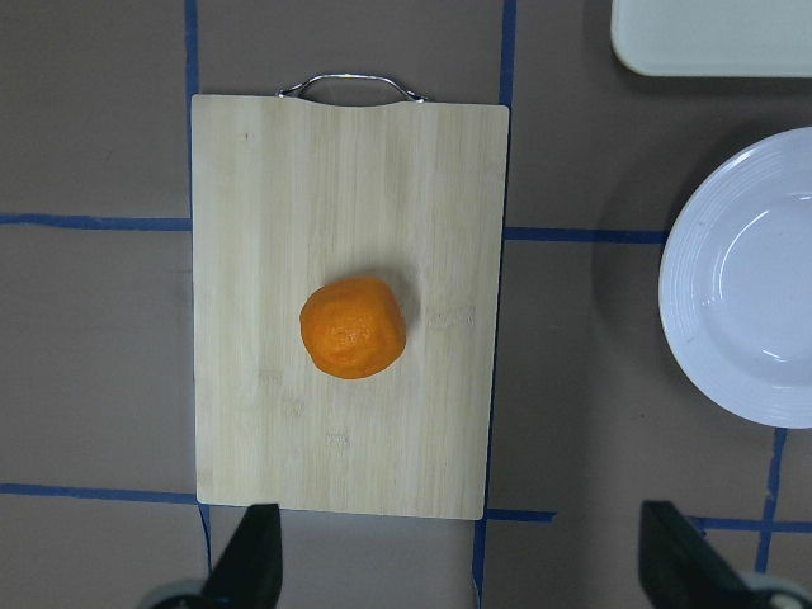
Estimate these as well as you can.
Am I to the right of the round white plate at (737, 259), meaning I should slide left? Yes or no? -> no
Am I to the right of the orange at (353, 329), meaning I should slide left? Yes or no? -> yes
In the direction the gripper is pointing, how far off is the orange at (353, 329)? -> 9.7 in
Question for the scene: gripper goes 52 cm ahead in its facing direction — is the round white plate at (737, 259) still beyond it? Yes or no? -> no
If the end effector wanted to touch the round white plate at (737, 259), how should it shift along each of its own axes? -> right 9.4 in; up 2.4 in; forward 12.0 in
